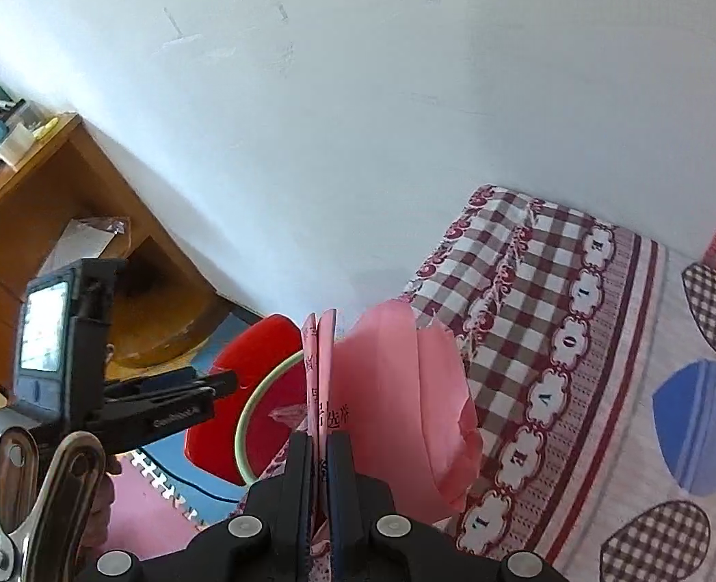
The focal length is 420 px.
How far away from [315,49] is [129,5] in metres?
0.257

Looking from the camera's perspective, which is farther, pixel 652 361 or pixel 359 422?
pixel 652 361

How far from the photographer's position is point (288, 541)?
0.071 meters

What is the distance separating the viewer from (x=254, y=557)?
6.7 centimetres

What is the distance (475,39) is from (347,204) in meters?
0.269

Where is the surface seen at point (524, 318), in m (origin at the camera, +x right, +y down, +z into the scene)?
(0.104, 0.015, 0.249)

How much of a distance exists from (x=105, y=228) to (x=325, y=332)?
111.2cm

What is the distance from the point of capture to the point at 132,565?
0.055m

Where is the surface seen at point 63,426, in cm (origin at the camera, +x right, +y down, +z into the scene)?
(-14.4, 6.4, 16.3)

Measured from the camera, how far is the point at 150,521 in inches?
37.71

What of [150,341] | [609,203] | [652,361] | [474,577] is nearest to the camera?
[474,577]

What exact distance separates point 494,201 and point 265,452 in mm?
471

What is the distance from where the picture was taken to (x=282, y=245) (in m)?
0.671

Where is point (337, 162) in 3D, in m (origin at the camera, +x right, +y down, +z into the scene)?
(-0.019, -0.133, 0.421)

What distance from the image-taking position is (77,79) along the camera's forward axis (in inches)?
21.87

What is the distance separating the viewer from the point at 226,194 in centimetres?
63.3

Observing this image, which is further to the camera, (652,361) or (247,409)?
(247,409)

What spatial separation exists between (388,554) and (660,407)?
21.5 centimetres

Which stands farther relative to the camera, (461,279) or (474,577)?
(461,279)

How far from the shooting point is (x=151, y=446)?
43.36 inches

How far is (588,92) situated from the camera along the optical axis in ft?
0.698

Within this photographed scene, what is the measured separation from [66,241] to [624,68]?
52.43 inches

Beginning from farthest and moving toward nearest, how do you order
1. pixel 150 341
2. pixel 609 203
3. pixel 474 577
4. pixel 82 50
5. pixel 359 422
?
1. pixel 150 341
2. pixel 82 50
3. pixel 609 203
4. pixel 359 422
5. pixel 474 577
